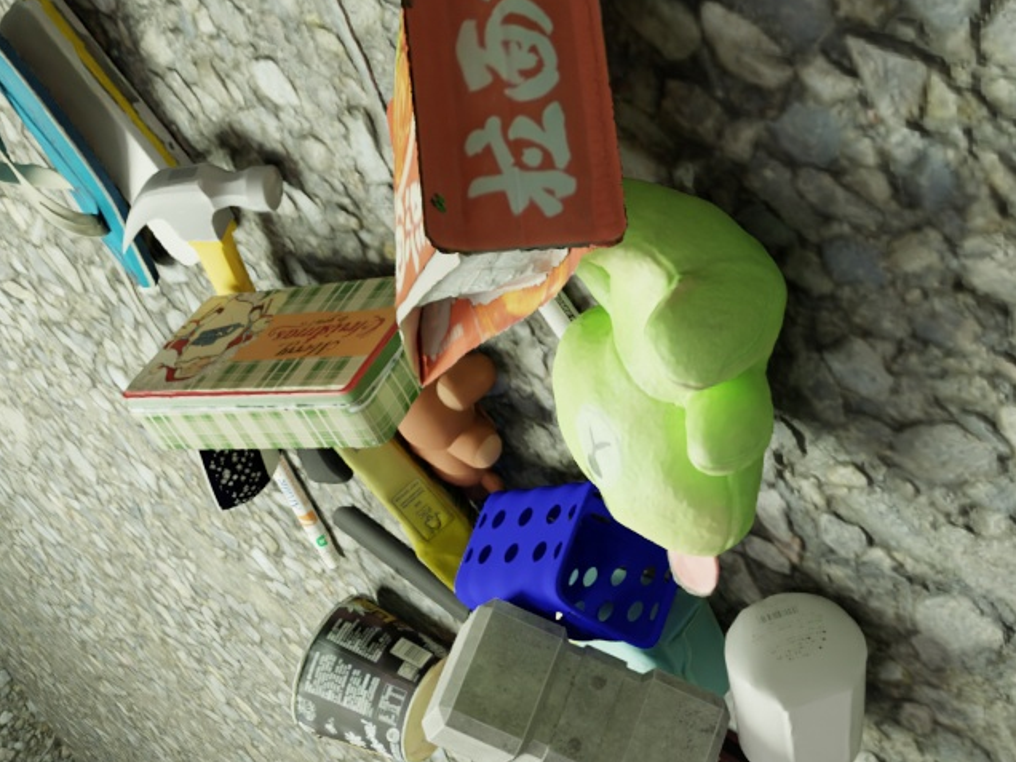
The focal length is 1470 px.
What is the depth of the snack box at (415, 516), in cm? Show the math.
Edge pixels: (340, 448), (450, 588)
Actual size across the view: about 12.2 cm
Size in the image = sqrt((450 - 340)^2 + (588 - 448)^2) = 178 px
Depth = focal length * actual size / size in the image = 1470 * 12.2 / 178 = 100.8 cm
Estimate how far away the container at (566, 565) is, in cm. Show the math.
Edge pixels: (473, 528), (680, 591)
Actual size across the view: about 13.3 cm
Size in the image = sqrt((680 - 473)^2 + (591 - 528)^2) = 216 px
Depth = focal length * actual size / size in the image = 1470 * 13.3 / 216 = 90.5 cm
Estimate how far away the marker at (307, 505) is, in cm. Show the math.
Edge pixels: (274, 459), (338, 565)
Actual size across the view: about 10.9 cm
Size in the image = sqrt((338 - 274)^2 + (565 - 459)^2) = 124 px
Depth = focal length * actual size / size in the image = 1470 * 10.9 / 124 = 129.2 cm
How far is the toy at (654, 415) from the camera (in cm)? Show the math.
Edge pixels: (704, 201), (633, 532)
Actual size across the view: about 16.1 cm
Size in the image = sqrt((704 - 633)^2 + (532 - 201)^2) = 339 px
Depth = focal length * actual size / size in the image = 1470 * 16.1 / 339 = 69.8 cm
